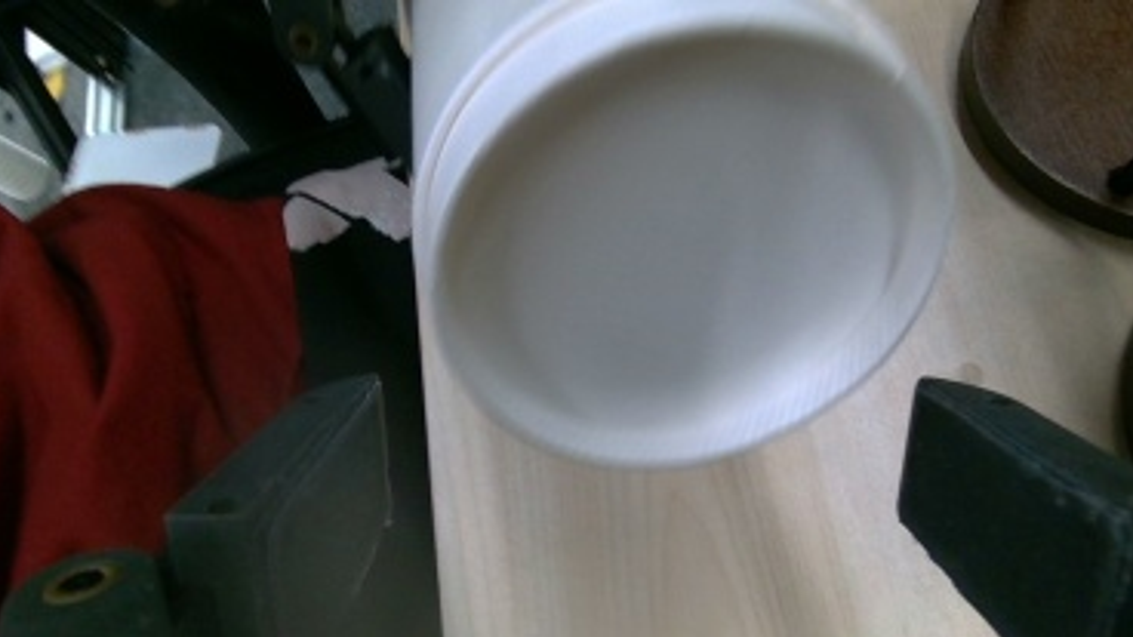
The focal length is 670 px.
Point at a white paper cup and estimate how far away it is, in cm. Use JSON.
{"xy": [681, 223], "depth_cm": 7.8}
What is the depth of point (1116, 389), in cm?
16.3
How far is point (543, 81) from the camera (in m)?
0.062
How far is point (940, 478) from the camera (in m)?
0.087
